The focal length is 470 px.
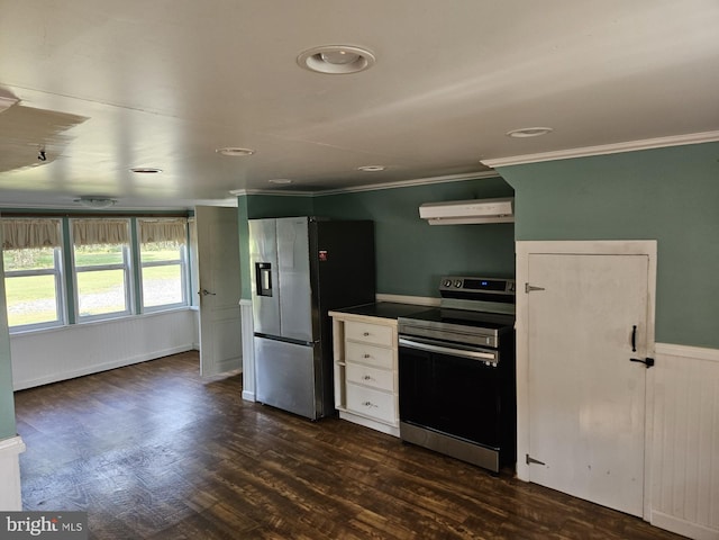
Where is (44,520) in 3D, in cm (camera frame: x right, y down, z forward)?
(-172, 136, 258)

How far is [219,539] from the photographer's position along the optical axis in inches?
105

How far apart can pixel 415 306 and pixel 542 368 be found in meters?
1.47

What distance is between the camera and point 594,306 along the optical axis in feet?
9.22

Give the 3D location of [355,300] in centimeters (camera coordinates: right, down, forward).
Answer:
(-4, 29, 452)

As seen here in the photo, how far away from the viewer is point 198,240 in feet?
17.1

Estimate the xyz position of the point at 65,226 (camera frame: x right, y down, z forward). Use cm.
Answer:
(-363, -54, 586)

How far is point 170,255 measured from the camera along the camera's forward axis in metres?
7.02

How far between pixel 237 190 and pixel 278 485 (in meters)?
2.75

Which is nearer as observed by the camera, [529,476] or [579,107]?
[579,107]

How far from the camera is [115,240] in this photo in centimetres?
629

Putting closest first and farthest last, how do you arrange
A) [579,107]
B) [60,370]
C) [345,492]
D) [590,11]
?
[590,11] < [579,107] < [345,492] < [60,370]

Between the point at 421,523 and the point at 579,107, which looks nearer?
the point at 579,107

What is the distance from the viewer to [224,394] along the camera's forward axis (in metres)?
5.20

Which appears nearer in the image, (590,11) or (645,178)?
(590,11)

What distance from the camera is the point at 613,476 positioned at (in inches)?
110

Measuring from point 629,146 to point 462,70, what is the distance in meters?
1.73

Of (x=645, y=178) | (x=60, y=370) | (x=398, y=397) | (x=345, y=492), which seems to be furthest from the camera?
(x=60, y=370)

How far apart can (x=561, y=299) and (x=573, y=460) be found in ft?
3.29

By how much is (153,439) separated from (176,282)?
3439mm

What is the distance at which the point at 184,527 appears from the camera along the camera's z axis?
9.15 feet

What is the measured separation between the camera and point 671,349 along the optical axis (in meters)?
2.57

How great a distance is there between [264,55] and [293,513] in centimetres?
265
